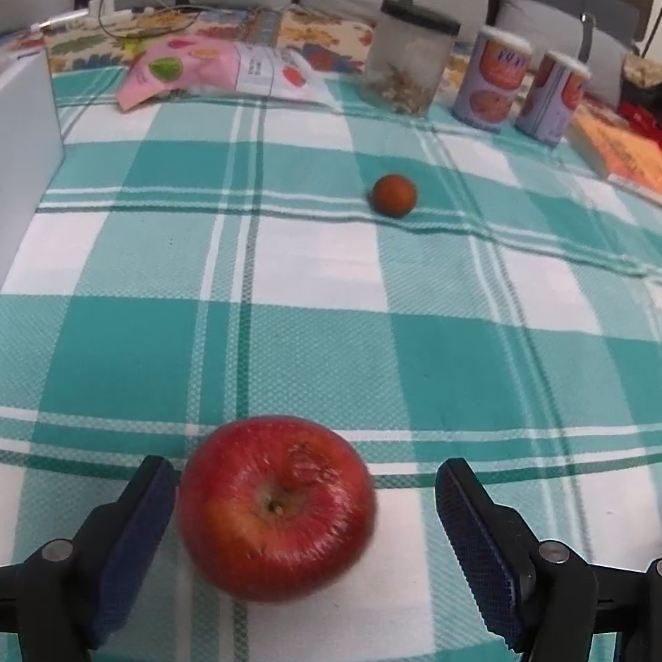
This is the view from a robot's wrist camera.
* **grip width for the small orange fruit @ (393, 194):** 3.2 cm
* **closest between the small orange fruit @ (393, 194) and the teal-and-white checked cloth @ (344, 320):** the teal-and-white checked cloth
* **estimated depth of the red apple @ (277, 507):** 12.5 cm
